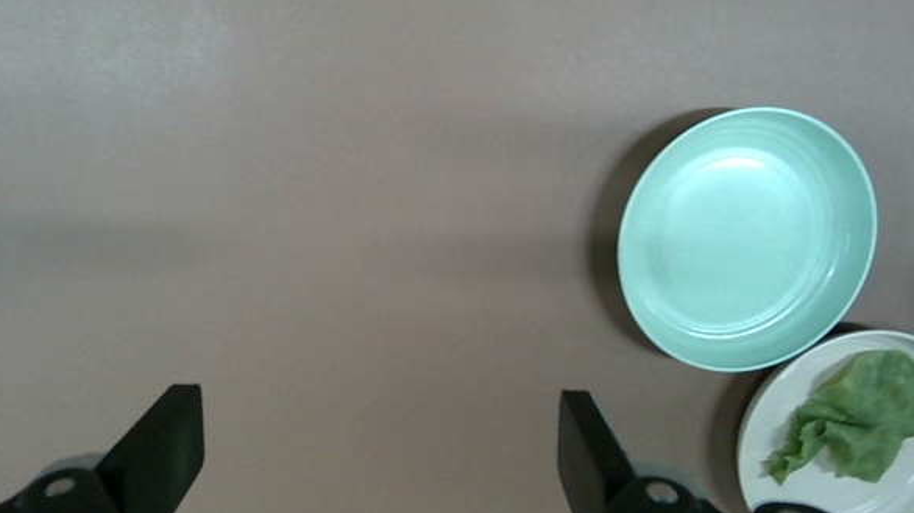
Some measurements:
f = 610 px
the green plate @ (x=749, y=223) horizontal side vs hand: Right
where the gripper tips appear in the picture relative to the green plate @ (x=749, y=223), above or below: Below
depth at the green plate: 45.5 centimetres
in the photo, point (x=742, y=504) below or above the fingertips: Below
